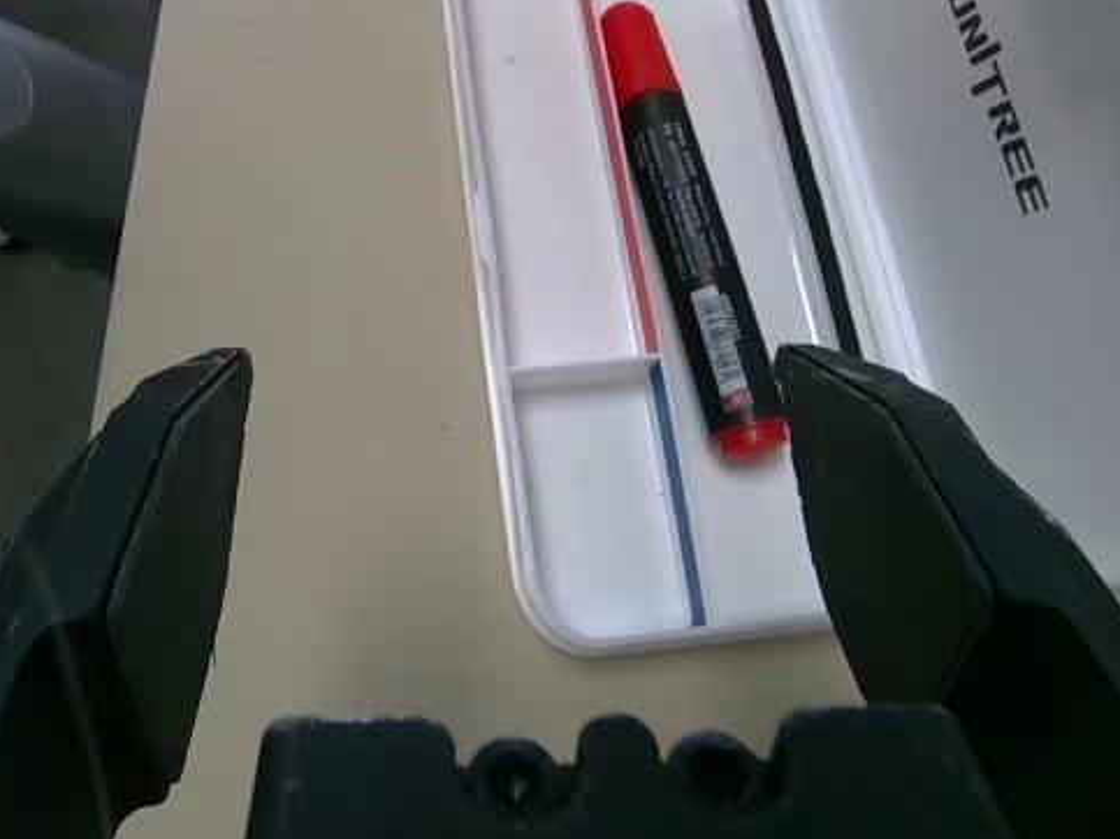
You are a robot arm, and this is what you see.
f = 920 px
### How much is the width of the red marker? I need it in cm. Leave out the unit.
1.7

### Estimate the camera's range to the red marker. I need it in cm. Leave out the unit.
21.6

